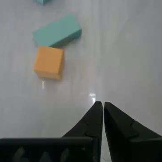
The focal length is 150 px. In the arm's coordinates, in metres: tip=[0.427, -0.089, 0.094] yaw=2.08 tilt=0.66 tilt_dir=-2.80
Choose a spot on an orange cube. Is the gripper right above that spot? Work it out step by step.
Orange cube: at (49, 62)
Going straight down, the gripper lands at: (90, 115)
Gap right in the image: about -0.051 m
Gap up in the image: about 0.057 m
Image right, in the arm's axes = (cos(yaw), sin(yaw)) = (cos(2.08), sin(2.08)) = (-0.487, 0.873)
Image up, in the arm's axes = (-sin(yaw), cos(yaw)) = (-0.873, -0.487)
Move = gap right * image right + gap up * image up = -0.051 * (-0.487, 0.873) + 0.057 * (-0.873, -0.487) = (-0.025, -0.072) m
Target = tip + move = (0.427, -0.089) + (-0.025, -0.072) = (0.402, -0.161) m
Distance to move = sqrt((-0.025)^2 + (-0.072)^2) = 0.076 m
Lined up (within 0.02 m)? 0.076 >= 0.02, so no
